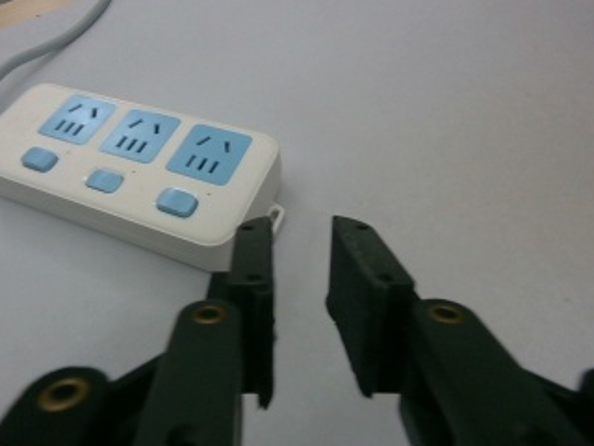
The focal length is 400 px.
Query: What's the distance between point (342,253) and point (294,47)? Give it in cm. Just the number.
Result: 24.7
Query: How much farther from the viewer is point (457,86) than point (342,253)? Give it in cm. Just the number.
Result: 17.7
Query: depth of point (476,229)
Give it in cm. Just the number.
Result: 21.0
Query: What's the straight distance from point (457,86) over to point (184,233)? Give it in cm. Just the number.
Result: 20.5
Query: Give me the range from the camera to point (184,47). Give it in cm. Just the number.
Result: 30.5
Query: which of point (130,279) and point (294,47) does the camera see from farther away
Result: point (294,47)
